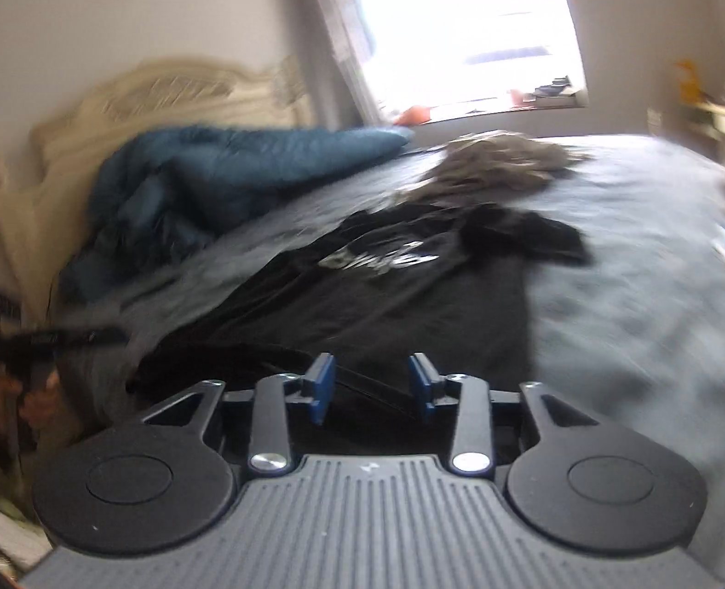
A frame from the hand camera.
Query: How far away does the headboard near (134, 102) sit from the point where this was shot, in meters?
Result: It's about 1.030 meters away.
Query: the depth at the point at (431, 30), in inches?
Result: Around 86.7 inches.
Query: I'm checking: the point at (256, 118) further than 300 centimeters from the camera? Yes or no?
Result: No.
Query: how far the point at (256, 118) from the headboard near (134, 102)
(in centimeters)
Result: My estimate is 73.9 centimeters.
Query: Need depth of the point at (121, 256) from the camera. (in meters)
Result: About 0.850 meters from the camera.
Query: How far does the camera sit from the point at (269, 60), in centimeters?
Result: Approximately 171.5 centimeters.
